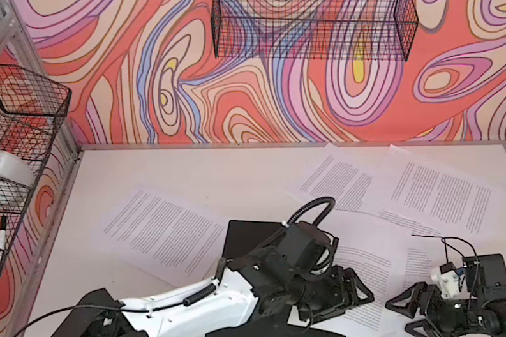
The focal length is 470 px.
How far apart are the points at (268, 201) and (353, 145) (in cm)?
30.4
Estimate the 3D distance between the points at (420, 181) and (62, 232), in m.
0.860
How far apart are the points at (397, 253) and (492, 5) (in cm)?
57.0
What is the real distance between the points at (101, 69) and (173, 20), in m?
0.223
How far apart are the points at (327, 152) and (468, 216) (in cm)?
38.2
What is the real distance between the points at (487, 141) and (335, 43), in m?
0.541
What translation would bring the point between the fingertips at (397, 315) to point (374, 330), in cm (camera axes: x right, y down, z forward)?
-4.1, 3.0, 0.8
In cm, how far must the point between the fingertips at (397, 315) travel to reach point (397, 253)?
16.0
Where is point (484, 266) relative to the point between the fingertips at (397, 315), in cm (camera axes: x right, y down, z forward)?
9.6, -11.9, -16.0
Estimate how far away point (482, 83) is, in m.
1.154
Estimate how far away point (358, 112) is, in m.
1.216
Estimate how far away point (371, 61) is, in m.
1.107
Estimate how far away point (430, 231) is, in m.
1.066
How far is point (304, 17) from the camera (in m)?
1.015
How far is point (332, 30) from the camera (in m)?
1.045
